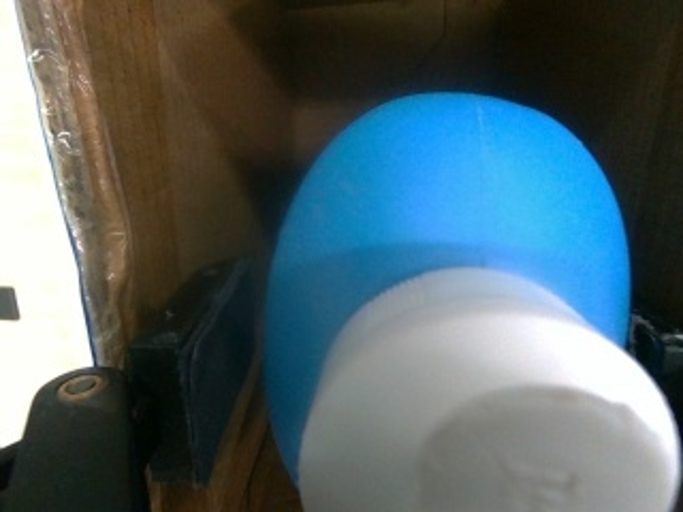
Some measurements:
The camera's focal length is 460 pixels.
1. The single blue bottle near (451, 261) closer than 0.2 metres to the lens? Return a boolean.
true
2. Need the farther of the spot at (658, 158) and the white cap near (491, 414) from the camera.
the spot at (658, 158)
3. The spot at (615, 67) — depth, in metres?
0.096 metres
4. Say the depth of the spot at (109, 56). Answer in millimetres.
70 millimetres
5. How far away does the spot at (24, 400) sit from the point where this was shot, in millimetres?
305 millimetres
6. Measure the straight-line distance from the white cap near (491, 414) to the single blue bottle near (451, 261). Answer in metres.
0.027 metres
